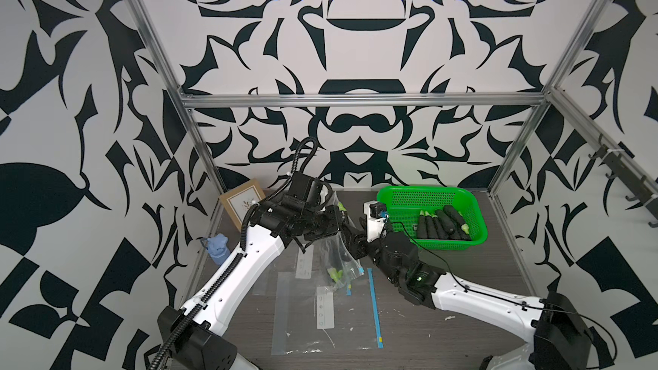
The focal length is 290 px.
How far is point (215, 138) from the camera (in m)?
1.07
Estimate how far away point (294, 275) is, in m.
0.98
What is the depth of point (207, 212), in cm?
115.0
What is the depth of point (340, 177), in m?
1.23
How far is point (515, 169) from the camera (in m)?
1.13
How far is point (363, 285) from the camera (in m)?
0.95
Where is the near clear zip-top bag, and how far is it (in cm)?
(312, 312), 89.7 cm
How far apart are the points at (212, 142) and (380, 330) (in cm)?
90.0
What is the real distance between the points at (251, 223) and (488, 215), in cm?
103.0
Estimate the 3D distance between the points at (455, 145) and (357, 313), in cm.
73.4
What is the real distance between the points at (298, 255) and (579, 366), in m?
0.80
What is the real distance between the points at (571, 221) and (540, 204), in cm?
14.1
